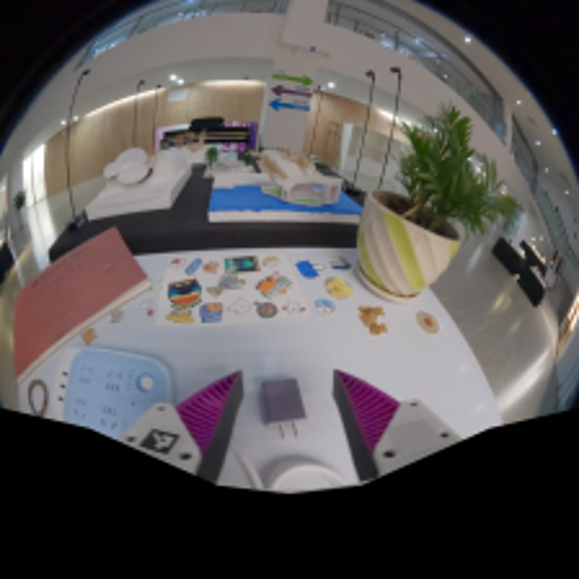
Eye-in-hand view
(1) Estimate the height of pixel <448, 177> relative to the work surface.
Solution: 23.5 cm
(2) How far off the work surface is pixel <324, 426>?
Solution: 0.0 cm
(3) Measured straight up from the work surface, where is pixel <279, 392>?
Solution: 2.5 cm
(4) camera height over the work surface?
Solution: 23.3 cm
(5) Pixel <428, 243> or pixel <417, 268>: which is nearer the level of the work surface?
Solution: pixel <417, 268>
